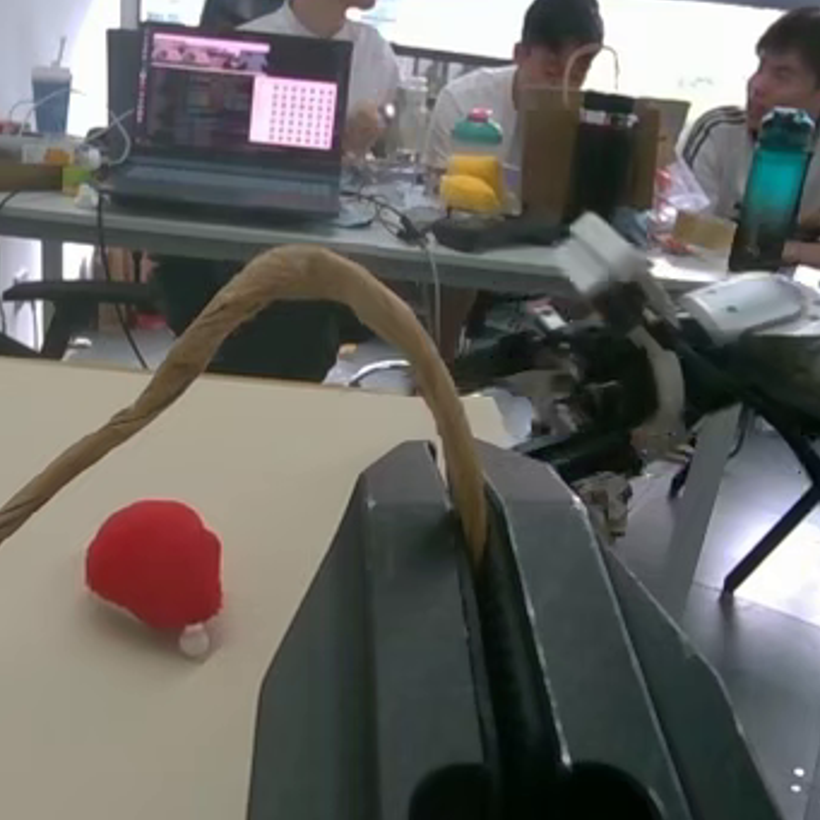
| measured depth of the red plush toy | 433mm. |
| required jaw opening for the red plush toy | 64mm. |
| est. distance the red plush toy at <155, 559> to the laptop at <239, 109> | 1122mm. |
